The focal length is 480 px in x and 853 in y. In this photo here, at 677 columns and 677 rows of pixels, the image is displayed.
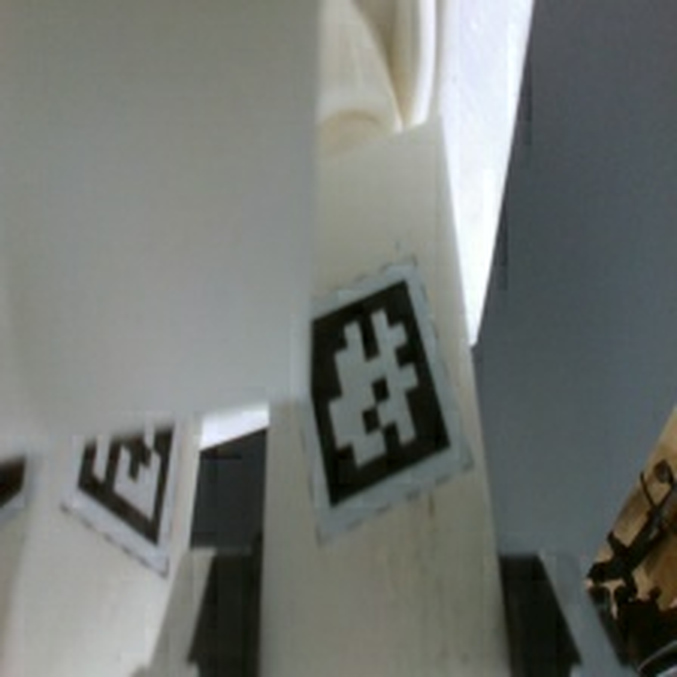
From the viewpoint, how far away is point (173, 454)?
104 mm

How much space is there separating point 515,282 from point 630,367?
9.9cm

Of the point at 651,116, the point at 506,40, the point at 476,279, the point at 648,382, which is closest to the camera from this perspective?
the point at 506,40

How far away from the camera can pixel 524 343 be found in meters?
0.22

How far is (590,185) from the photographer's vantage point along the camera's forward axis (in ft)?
0.60

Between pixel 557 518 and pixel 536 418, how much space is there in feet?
0.32

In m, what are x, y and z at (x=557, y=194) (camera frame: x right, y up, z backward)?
(0.081, 0.029, -0.182)

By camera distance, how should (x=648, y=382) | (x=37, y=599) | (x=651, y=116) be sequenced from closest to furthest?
(x=37, y=599) → (x=651, y=116) → (x=648, y=382)

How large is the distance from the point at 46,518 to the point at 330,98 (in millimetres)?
82

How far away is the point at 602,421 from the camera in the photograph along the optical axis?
27.7 cm

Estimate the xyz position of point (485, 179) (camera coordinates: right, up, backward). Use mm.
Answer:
(38, 23, -128)

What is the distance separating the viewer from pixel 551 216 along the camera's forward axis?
187 millimetres

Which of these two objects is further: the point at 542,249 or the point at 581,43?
the point at 542,249

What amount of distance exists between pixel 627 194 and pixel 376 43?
12.2 cm

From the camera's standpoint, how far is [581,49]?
0.15 meters

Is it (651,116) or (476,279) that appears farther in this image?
(651,116)

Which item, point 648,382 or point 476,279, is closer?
point 476,279

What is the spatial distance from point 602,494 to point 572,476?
1.68 inches

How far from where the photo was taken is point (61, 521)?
7.8 cm

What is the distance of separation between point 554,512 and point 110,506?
1.003 feet

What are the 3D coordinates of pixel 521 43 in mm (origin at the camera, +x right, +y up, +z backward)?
(41, 38, -111)

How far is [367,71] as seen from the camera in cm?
12.7

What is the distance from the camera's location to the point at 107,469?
0.09 m
